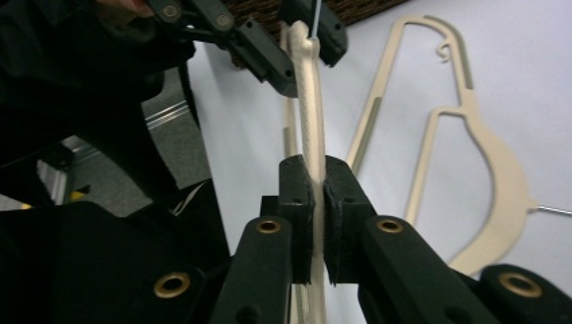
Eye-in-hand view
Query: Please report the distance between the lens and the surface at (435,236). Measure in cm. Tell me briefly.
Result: The surface at (435,236) lies at roughly 19.7cm from the camera.
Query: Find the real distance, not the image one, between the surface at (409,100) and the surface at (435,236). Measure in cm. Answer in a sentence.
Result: In the real scene, the surface at (409,100) and the surface at (435,236) are separated by 12.8cm, point to point.
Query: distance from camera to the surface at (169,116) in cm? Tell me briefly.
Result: The surface at (169,116) is at a depth of 129.4cm.
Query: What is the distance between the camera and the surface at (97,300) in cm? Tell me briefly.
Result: The depth of the surface at (97,300) is 25.0cm.
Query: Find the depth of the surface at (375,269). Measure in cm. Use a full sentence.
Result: The distance between the camera and the surface at (375,269) comes out to 6.4cm.
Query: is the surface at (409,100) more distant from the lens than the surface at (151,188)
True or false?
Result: false
